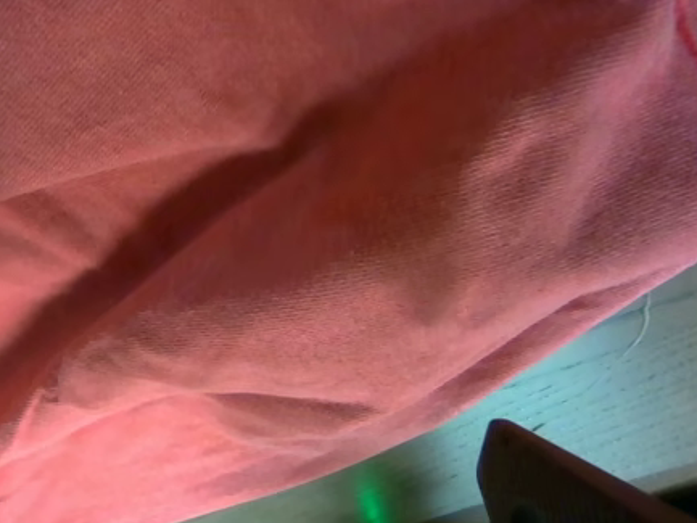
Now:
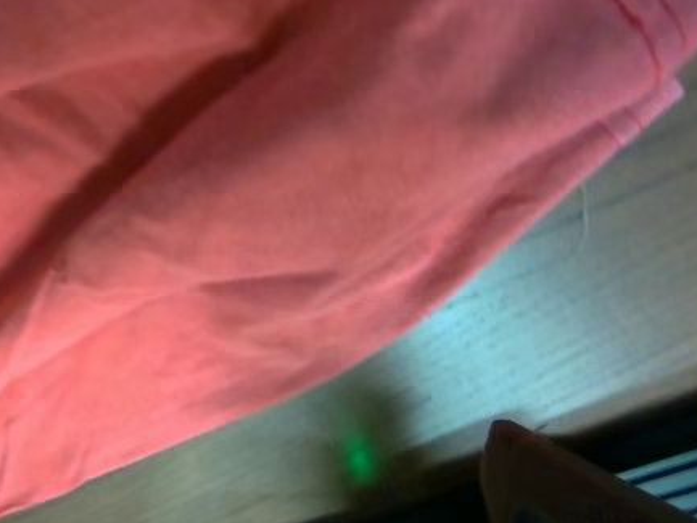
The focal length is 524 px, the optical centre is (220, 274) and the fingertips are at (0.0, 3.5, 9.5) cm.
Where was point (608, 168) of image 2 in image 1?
[683, 275]
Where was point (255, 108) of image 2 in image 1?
[280, 226]
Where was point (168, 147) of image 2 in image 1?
[172, 260]
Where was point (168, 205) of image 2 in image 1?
[174, 339]
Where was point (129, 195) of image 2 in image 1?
[127, 319]
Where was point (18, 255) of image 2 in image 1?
[3, 352]
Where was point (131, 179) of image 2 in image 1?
[128, 294]
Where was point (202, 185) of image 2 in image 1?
[215, 324]
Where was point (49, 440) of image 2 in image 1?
[42, 516]
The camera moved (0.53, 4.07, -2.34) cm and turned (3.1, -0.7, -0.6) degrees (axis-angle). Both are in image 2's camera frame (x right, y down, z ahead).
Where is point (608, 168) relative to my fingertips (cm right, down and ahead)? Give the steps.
Match in image 1: (683, 275)
Lens distortion: small
Without the rotation = (683, 275) rotated by (-3.1, 0.7, 0.6) degrees = (695, 308)
Disparity in y = 308 − 168 = 140 px
Pixels from centre = 308 − 274 = 34 px
Depth = (focal length × move down − pixels from centre × move ahead) / disparity = (524 × 4.07 − 34 × (-2.34)) / 140 = (2132.68 − (-79.56)) / 140 = 2212.24 / 140 = 15.8 cm
Right of the camera ≈ 11.9 cm
Down from the camera ≈ -3.2 cm
From the fingertips = (right, down, depth) − fingertips = (11.9, -3.2, 15.8) − (0.0, 3.5, 9.5) = (11.9, -6.7, 6.3) cm
If I closed now, would that point be between the fingertips? no
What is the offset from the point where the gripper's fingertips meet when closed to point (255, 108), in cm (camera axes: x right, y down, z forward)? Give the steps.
Match in image 1: (280, 226)
Lens distortion: small
Without the rotation = (280, 226) rotated by (-3.1, 0.7, 0.6) degrees = (287, 255)
Disparity in y = 255 − 108 = 147 px
Pixels from centre = 255 − 274 = -19 px
Depth = (focal length × move down − pixels from centre × move ahead) / disparity = (524 × 4.07 − (-19) × (-2.34)) / 147 = (2132.68 − 44.46) / 147 = 2088.22 / 147 = 14.2 cm
Right of the camera = (x − centre x) × depth / focal length = (255 − 220) × 14.2 / 524 = 0.9 cm
Down from the camera = (y − centre y) × depth / focal length = (108 − 274) × 14.2 / 524 = -4.5 cm
From the fingertips = (right, down, depth) − fingertips = (0.9, -4.5, 14.2) − (0.0, 3.5, 9.5) = (0.9, -8.0, 4.7) cm
If I closed now, would that point be between the fingertips? no
